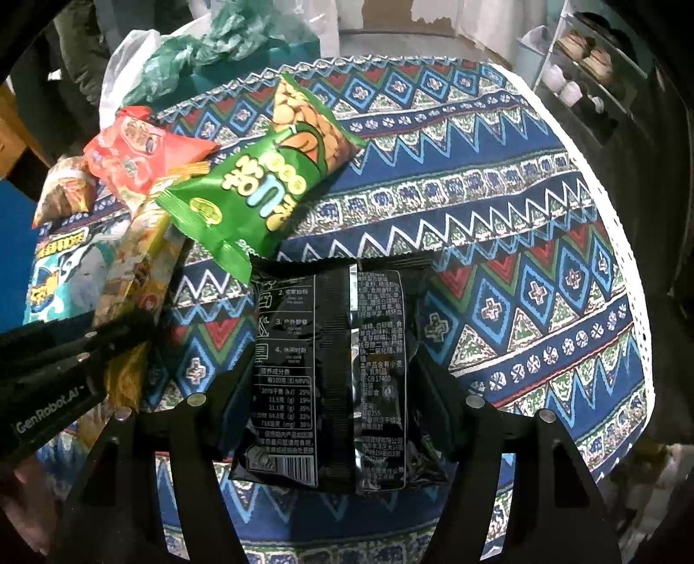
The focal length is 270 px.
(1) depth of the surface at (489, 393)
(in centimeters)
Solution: 12.0 centimeters
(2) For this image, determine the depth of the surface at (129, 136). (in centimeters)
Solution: 16.7 centimeters
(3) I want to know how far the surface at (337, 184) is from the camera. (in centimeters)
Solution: 17.7 centimeters
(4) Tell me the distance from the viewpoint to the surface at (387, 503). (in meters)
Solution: 0.096 meters
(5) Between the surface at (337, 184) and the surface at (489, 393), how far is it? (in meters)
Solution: 0.163 meters
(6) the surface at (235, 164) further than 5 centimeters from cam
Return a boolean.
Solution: True
